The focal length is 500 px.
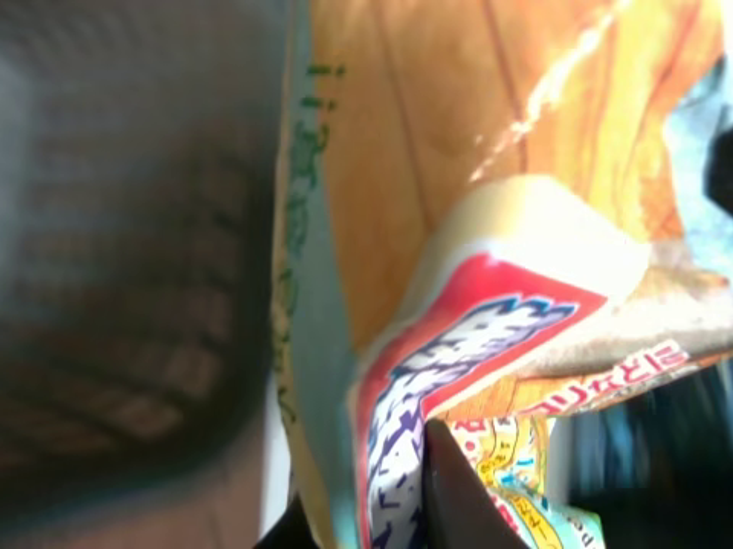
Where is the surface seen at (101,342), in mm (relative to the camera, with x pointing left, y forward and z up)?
(182, 345, -47)

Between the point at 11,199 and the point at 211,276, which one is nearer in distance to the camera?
the point at 211,276

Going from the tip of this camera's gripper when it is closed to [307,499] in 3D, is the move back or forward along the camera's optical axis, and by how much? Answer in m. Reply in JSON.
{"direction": "back", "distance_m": 0.029}

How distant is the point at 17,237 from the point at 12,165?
53mm

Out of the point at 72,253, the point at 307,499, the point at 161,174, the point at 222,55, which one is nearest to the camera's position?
the point at 307,499

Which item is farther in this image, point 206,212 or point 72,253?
point 72,253

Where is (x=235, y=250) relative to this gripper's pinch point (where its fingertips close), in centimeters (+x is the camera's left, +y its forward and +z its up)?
(8.5, 22.4, 4.9)

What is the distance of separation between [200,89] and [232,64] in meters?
0.029

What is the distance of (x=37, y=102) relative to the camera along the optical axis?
38.2cm

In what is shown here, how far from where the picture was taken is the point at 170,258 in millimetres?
329

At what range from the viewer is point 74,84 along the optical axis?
1.235 feet

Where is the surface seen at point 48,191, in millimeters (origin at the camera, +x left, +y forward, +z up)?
(244, 385, 64)

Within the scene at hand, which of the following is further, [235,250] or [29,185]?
[29,185]

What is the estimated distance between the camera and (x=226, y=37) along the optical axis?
0.306 m

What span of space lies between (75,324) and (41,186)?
0.116 metres

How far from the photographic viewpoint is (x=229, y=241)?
0.320m

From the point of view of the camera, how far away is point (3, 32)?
1.169ft

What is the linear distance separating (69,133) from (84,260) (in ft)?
0.342

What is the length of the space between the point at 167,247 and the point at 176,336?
59mm

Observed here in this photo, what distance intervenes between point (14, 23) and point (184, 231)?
0.193 meters

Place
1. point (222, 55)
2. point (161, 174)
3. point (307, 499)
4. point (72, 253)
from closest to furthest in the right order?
point (307, 499)
point (222, 55)
point (161, 174)
point (72, 253)

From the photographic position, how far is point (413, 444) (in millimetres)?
76

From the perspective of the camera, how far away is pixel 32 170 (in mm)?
383

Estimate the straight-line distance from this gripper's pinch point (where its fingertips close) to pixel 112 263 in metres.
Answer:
0.308

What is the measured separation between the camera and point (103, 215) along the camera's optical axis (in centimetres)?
35.5

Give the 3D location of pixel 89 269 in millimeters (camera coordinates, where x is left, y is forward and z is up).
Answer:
(195, 353, 4)
